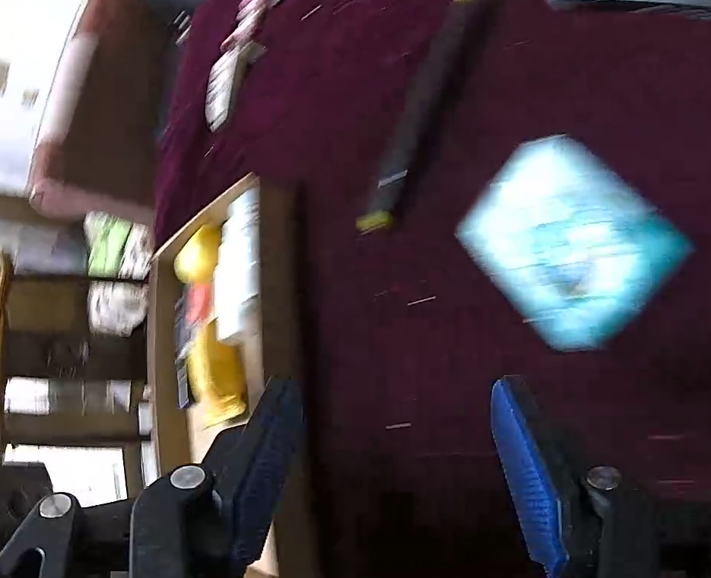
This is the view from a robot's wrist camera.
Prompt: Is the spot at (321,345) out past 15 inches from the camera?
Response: No.

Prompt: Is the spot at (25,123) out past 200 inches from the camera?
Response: No.

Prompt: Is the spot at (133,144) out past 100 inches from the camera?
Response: No.

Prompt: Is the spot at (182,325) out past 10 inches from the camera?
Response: Yes.

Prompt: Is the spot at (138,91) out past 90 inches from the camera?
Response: No.

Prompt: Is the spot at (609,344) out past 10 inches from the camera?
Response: No.

